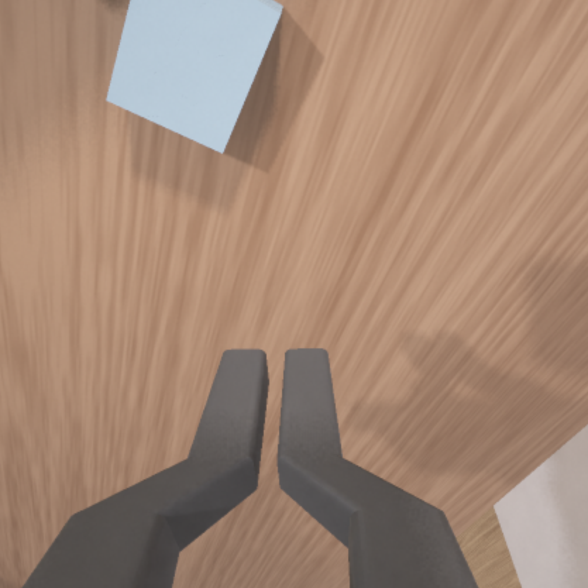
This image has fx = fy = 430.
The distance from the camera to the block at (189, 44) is 115 millimetres.
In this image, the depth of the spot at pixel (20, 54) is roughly 135 millimetres.
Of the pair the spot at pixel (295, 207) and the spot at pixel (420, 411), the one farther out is the spot at pixel (420, 411).
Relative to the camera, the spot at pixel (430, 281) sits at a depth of 191 millimetres.
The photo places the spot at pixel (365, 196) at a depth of 164 millimetres.
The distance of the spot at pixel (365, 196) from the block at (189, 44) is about 80 millimetres.
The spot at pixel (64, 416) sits 255 millimetres from the camera.
